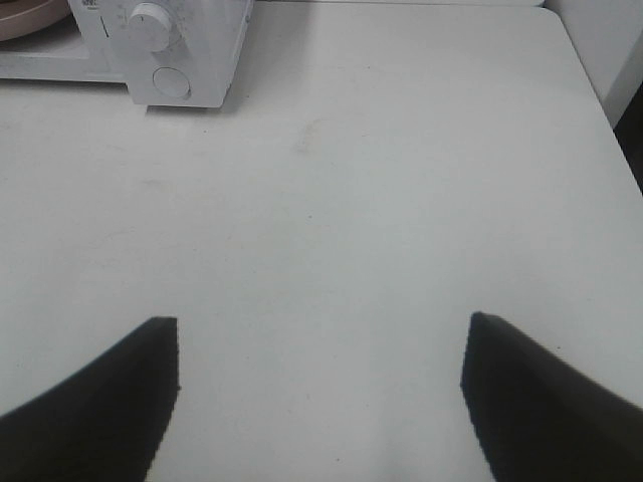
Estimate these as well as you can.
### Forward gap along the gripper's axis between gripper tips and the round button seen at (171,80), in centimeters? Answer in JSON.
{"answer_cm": 40.7}

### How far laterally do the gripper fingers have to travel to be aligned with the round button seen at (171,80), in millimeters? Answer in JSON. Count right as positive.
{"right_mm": -137}

